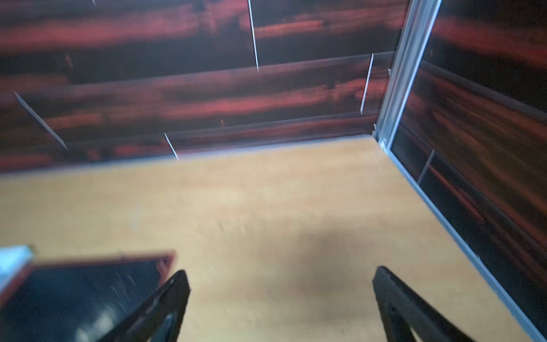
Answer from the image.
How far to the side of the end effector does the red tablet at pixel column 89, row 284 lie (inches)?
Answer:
9.5 in left
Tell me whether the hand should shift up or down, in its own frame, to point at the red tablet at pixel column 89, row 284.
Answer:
down
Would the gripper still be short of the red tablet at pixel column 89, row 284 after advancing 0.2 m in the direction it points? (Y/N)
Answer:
N
